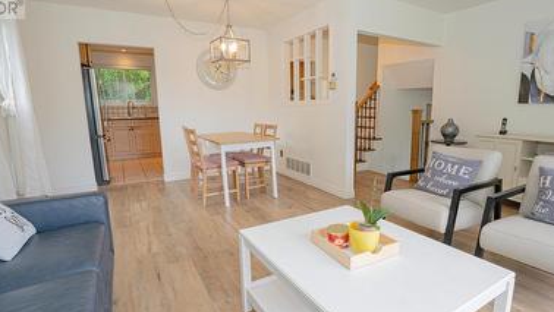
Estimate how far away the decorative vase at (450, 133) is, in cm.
381.2
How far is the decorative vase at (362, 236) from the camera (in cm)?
134.3
